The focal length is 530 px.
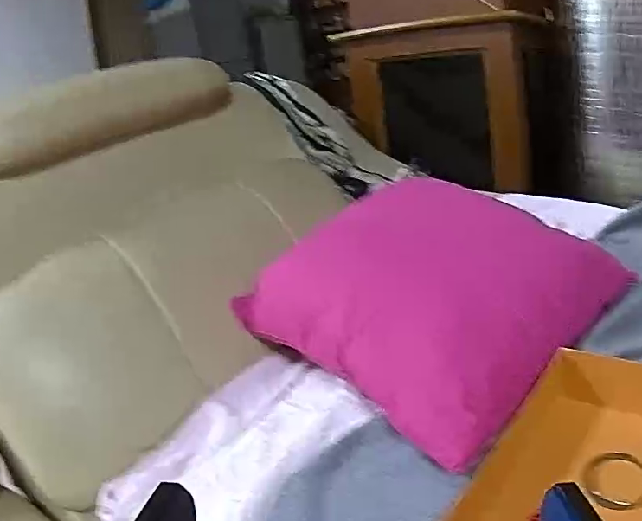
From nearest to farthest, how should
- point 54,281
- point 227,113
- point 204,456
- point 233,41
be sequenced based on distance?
point 204,456
point 54,281
point 227,113
point 233,41

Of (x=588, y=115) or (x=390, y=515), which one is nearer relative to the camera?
(x=390, y=515)

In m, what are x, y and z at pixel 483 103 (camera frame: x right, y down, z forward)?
(0.338, -0.347, 1.071)

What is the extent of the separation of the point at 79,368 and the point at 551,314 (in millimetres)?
534

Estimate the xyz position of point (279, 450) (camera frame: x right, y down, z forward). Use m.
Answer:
(-0.044, 0.194, 0.520)

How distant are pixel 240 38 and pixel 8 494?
14.954ft

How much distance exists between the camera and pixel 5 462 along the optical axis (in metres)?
0.63

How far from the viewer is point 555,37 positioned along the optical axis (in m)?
1.09

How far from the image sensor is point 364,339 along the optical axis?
1.711 feet

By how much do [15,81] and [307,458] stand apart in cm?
424.7

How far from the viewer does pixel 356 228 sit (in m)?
0.66

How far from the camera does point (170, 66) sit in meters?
0.86

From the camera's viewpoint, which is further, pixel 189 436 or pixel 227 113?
pixel 227 113

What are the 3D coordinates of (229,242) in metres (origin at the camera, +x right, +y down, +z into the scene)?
(-0.128, -0.027, 0.742)

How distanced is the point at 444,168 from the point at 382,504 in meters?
0.91

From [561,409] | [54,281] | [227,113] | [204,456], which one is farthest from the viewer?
[227,113]

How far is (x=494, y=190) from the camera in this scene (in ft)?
3.72

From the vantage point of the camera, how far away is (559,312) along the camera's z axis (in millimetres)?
528

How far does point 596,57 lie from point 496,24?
28.2cm

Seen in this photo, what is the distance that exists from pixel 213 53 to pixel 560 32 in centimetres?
377.9

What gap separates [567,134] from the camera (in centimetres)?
116.3

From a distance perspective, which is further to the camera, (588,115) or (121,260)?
(588,115)

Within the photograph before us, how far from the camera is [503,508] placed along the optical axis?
1.256ft
